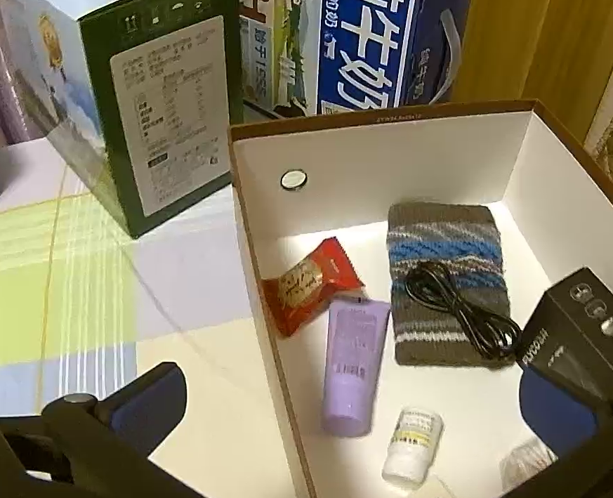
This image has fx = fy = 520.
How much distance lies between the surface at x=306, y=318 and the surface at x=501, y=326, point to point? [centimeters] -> 14cm or so.
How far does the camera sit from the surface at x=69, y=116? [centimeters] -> 39cm from the camera.
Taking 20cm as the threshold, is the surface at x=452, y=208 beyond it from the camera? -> yep
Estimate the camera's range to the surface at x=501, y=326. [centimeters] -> About 34cm from the camera.
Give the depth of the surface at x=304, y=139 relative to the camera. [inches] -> Approximately 14in.
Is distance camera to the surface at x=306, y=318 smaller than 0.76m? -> yep
